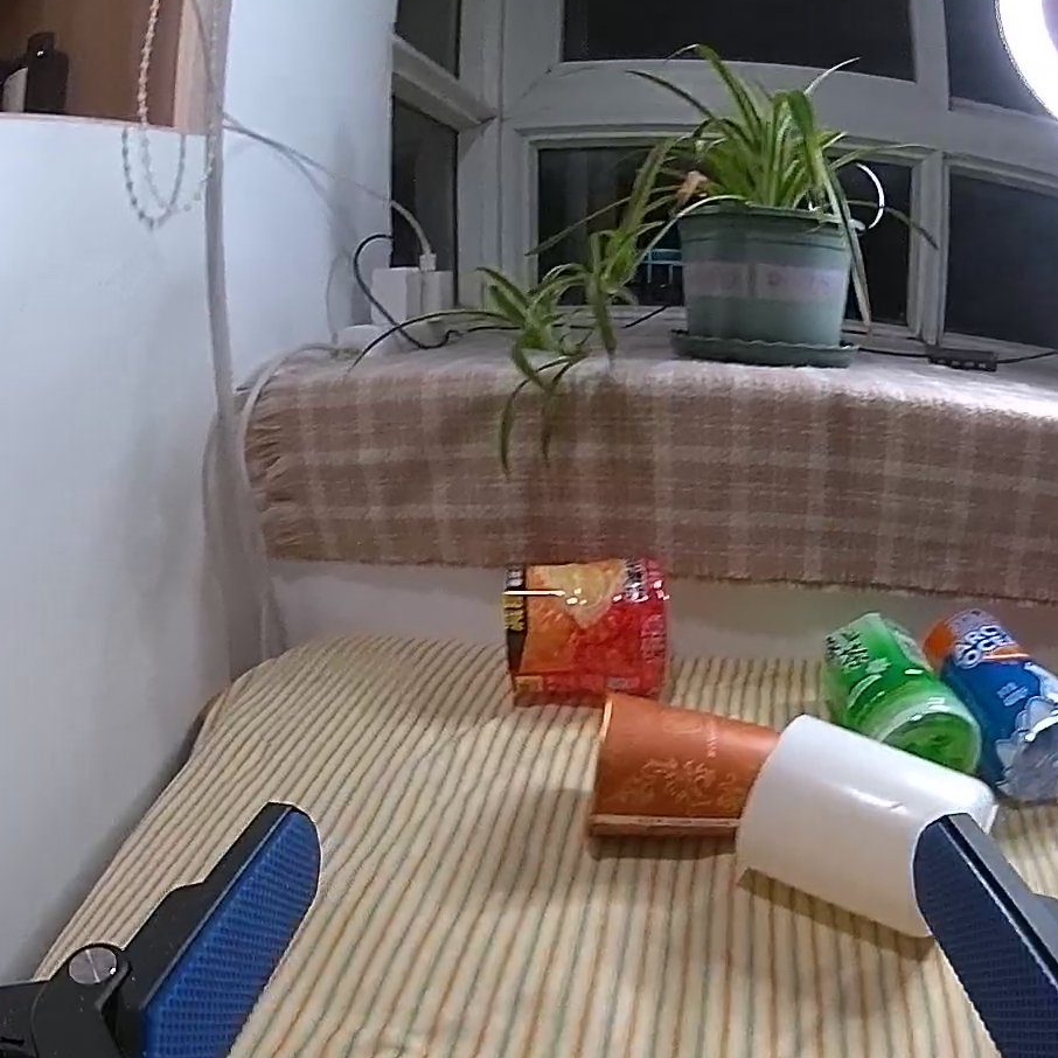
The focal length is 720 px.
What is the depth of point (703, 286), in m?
0.50
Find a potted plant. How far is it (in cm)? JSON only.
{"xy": [765, 265], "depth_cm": 46.7}
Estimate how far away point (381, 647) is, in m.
0.51
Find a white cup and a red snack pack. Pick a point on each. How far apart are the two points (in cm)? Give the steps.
White cup: pixel (853, 825), depth ≈ 26.1 cm
Red snack pack: pixel (590, 632), depth ≈ 41.2 cm
Difference across the image ≈ 12.8 cm
Depth difference = 41.2 - 26.1 = 15.1 cm
Total distance = √(difference across the image² + depth difference²) = √(12.8² + 15.1²) = 19.8 cm
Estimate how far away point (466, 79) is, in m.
0.91
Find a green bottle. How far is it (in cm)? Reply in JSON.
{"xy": [892, 683], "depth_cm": 34.8}
